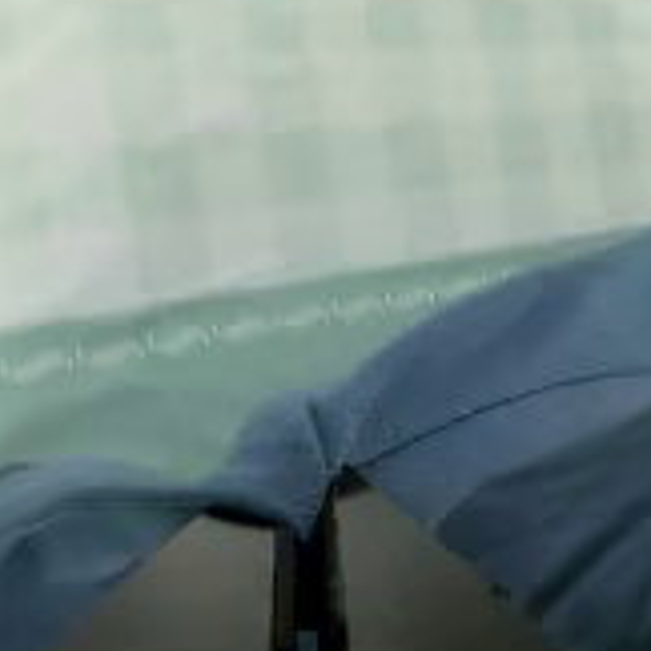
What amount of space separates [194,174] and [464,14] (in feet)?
0.666

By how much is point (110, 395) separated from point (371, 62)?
0.233 meters

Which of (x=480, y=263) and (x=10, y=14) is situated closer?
(x=10, y=14)

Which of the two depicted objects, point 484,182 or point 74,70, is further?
point 484,182

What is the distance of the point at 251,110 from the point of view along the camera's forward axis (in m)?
0.491

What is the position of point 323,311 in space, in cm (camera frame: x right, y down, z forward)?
(-0.1, -0.7, 50.2)

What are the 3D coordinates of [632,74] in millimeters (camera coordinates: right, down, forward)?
(200, -163, 631)

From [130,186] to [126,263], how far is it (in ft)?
0.120

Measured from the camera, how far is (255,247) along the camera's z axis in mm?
485

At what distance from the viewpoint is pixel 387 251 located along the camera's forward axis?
526mm

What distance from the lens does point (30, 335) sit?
1.398ft

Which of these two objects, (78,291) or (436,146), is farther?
(436,146)

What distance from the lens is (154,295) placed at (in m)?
0.457

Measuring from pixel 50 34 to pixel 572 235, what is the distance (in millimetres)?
325

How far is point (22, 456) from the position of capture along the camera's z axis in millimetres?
419

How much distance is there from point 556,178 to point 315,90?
0.170m

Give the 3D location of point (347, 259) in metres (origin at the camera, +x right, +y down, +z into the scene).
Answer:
(0.012, -0.035, 0.512)

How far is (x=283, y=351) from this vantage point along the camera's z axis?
19.22 inches

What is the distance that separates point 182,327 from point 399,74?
7.64 inches

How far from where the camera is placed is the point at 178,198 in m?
0.467

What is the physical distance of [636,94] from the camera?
63.1 centimetres
